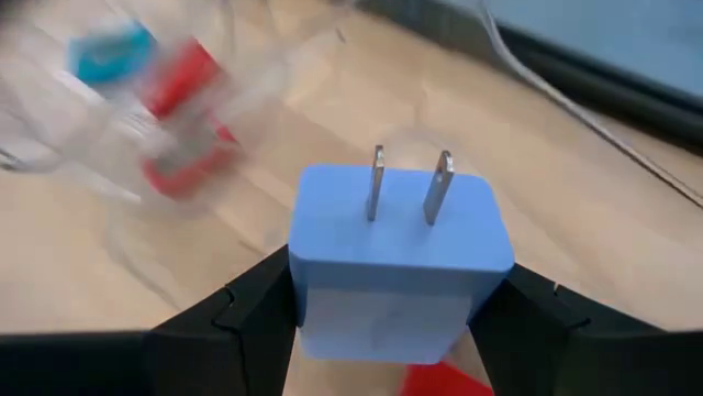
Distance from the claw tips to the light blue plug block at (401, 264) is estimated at 3 centimeters.
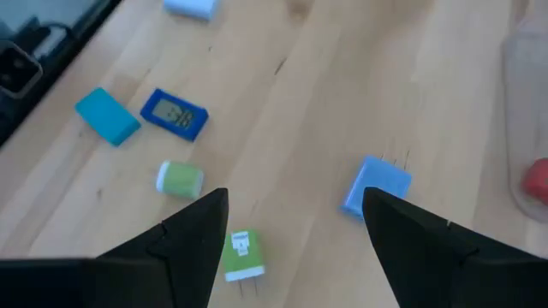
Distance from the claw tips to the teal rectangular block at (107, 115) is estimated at 26 centimeters.
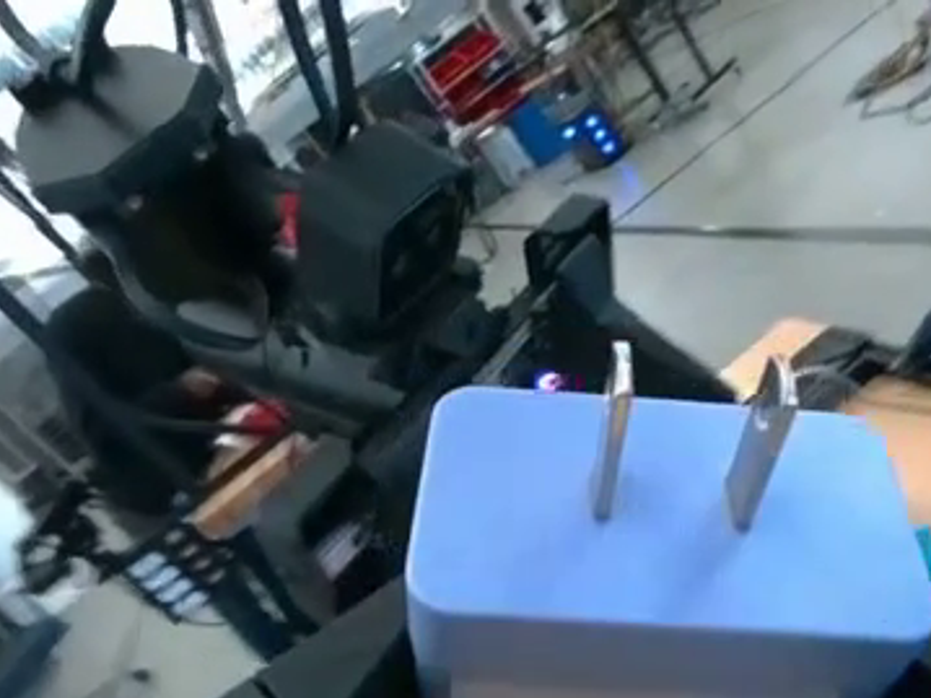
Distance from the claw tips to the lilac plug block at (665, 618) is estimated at 3 centimeters.
